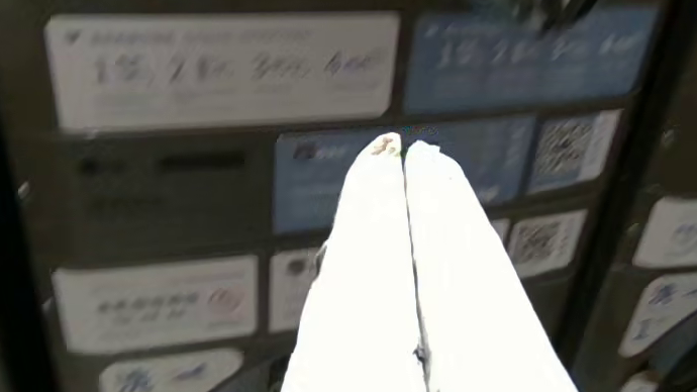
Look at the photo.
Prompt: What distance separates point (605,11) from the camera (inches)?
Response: Around 26.0 in

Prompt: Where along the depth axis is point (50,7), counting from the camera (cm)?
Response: Around 49.3 cm

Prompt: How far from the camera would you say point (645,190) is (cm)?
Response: Around 84.7 cm

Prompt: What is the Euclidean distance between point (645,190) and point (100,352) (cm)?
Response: Around 67.6 cm

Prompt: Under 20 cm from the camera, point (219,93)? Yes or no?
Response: No

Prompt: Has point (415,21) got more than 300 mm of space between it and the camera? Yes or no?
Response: Yes

